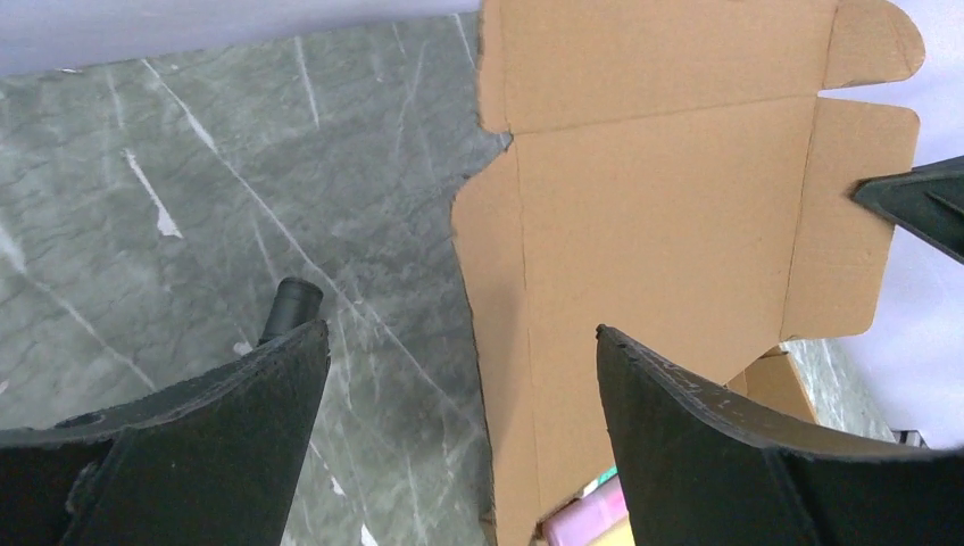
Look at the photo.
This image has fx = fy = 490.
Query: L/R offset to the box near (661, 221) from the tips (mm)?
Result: right 91
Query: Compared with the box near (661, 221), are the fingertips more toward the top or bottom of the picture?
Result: bottom
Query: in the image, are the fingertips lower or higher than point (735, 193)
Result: lower
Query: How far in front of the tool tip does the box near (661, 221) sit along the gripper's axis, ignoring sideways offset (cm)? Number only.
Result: 8.7
